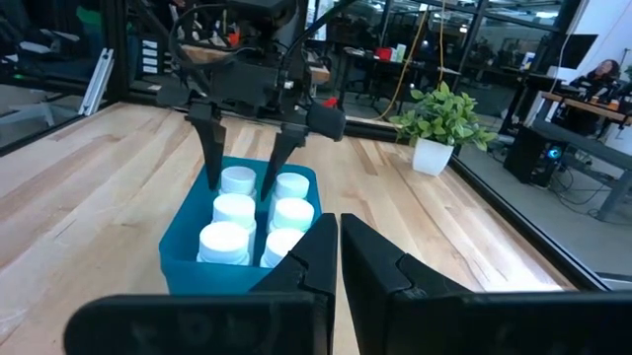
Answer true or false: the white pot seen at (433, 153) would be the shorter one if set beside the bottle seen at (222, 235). false
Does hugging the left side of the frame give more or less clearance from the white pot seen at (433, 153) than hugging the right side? more
